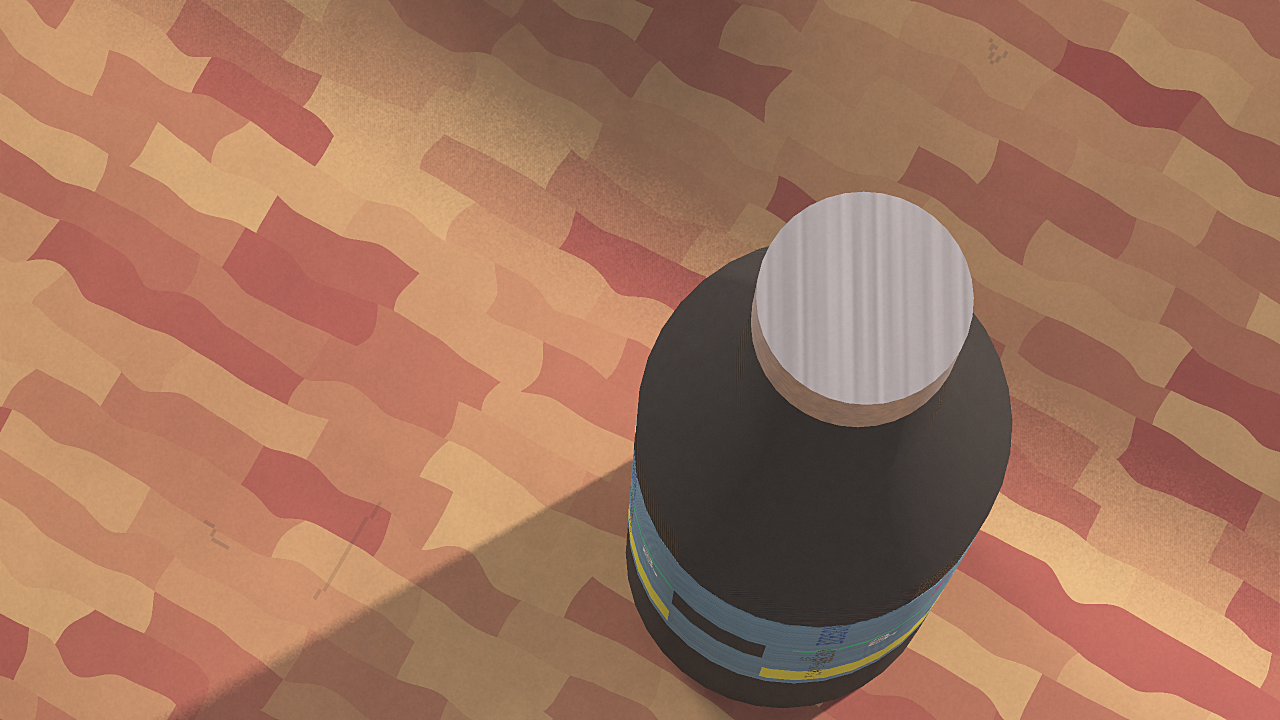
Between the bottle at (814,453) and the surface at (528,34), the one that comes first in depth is the bottle at (814,453).
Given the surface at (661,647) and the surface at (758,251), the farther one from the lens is the surface at (661,647).
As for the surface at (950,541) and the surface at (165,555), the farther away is the surface at (165,555).
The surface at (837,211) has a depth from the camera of 23in.
